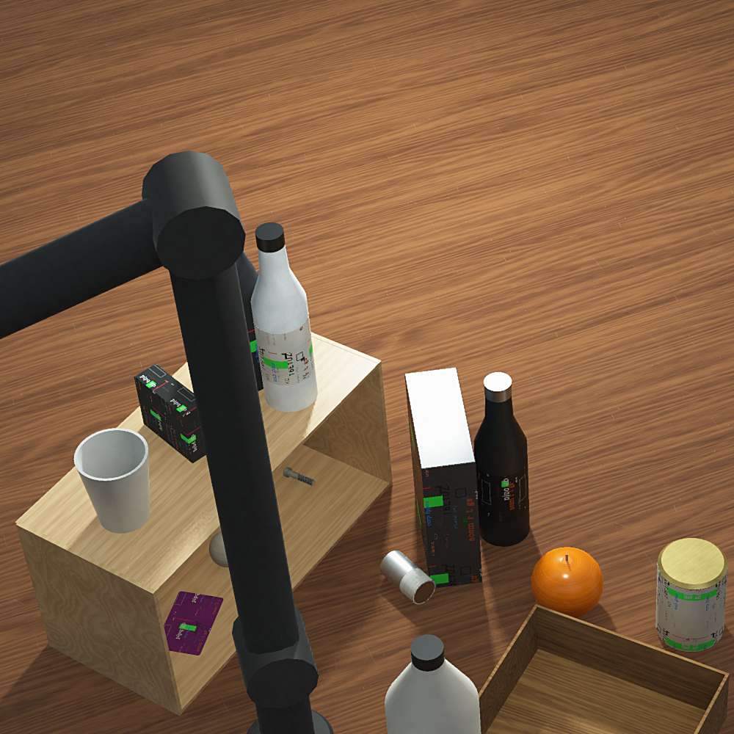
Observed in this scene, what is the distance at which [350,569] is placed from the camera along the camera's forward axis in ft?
7.642

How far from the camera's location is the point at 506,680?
84.70 inches

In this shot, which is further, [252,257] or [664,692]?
[252,257]

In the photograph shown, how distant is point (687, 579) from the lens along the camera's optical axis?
2135mm

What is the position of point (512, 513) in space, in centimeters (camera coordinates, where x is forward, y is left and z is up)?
(230.3, -16.6, -16.6)

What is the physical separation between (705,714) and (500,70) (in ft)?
4.260

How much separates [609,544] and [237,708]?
1.544 ft

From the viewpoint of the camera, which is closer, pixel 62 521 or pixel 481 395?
pixel 62 521

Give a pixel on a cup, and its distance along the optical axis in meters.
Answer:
[116,478], 2.058 meters

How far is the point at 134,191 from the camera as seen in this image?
2.904m

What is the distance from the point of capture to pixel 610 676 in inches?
85.91

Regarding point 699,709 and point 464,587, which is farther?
point 464,587

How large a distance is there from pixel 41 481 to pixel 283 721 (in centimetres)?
57.3

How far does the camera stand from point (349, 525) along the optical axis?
237.4 cm

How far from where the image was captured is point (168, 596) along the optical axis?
7.590 feet

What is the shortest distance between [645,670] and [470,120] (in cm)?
108.1

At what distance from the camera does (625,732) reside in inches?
83.66

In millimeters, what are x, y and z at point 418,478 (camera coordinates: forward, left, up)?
(2257, -58, -124)
